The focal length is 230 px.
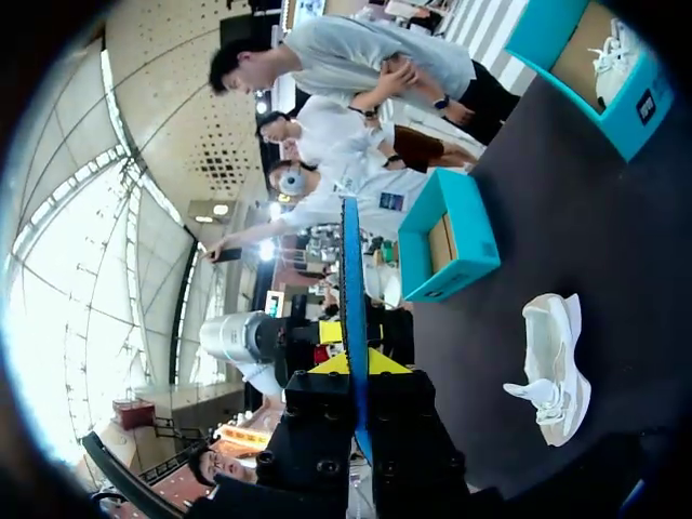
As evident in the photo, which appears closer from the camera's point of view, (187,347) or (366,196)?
(366,196)

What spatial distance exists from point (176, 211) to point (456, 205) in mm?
6956

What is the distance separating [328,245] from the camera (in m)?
5.101

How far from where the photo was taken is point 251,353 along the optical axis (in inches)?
12.76

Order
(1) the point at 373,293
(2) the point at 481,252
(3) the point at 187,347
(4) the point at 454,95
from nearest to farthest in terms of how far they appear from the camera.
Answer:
(2) the point at 481,252, (4) the point at 454,95, (1) the point at 373,293, (3) the point at 187,347

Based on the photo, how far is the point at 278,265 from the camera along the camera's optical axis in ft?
24.022

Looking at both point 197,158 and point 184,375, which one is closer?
point 184,375

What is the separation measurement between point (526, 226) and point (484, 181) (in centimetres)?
21.9

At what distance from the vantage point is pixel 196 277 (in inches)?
215.60

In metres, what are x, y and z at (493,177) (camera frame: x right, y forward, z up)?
(0.370, 0.526, 0.247)

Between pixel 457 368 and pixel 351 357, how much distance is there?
0.680 metres

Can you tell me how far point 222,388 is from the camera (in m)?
5.470

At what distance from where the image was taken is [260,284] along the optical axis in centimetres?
713.3

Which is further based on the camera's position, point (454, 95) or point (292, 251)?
point (292, 251)

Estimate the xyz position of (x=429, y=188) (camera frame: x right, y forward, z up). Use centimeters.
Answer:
(21.6, 66.8, 24.4)

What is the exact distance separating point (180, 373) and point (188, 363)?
0.479 metres

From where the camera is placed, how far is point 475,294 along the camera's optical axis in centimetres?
59.9

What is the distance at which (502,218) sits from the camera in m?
0.499

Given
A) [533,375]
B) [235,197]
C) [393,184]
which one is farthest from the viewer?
[235,197]

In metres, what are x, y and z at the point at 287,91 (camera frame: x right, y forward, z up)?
(-2.073, 4.736, 4.885)

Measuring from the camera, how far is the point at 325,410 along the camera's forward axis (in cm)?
7.1

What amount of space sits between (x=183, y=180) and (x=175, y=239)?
1799 millimetres

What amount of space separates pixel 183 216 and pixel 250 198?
90.05 inches
